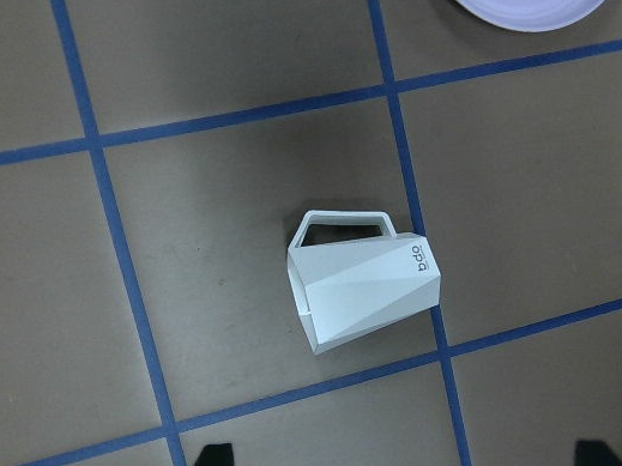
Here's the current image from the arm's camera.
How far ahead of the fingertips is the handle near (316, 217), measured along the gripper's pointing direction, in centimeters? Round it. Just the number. 30
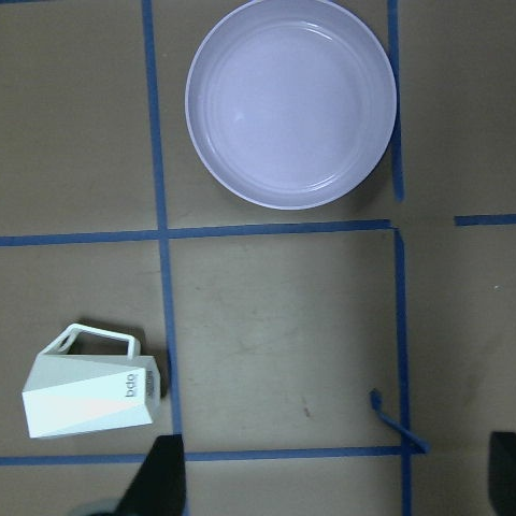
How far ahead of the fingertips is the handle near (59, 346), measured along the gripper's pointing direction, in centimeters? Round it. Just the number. 34
